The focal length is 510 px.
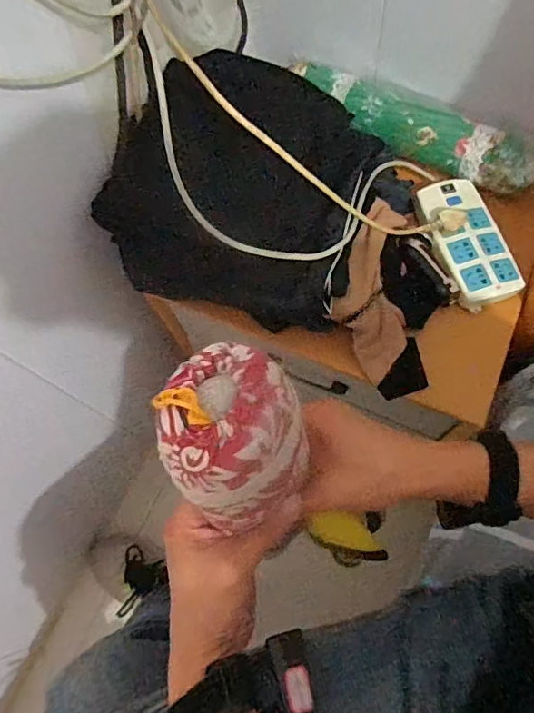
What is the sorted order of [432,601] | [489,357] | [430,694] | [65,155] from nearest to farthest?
1. [430,694]
2. [432,601]
3. [65,155]
4. [489,357]

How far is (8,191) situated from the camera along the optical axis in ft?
1.705

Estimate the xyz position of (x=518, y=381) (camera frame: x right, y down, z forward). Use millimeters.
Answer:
(325, 31, 630)

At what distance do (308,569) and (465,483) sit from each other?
27.3cm

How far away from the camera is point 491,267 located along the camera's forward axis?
0.643m

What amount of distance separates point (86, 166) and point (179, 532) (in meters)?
0.405

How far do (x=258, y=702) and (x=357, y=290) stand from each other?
0.408m

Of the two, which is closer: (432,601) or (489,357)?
(432,601)

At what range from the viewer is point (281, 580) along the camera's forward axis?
57.1 cm

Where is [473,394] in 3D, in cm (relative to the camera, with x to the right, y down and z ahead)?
(26.4, 4.8, 62.7)

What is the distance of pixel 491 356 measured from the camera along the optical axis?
64.1 centimetres

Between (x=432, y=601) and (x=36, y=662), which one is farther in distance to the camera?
(x=36, y=662)

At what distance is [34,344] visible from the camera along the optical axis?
65.4 centimetres

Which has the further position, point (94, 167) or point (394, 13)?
point (394, 13)

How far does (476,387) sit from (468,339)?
0.064m

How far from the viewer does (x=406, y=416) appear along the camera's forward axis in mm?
757

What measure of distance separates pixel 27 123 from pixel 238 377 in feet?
1.281

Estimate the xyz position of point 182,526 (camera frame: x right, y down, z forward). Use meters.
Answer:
(-0.061, 0.126, 0.391)

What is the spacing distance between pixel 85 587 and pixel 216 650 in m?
0.752

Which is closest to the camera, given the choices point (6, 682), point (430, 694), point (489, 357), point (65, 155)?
point (430, 694)

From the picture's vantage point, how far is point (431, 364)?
639mm

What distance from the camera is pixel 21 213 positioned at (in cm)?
54.6

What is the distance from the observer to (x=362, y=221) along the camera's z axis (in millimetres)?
609
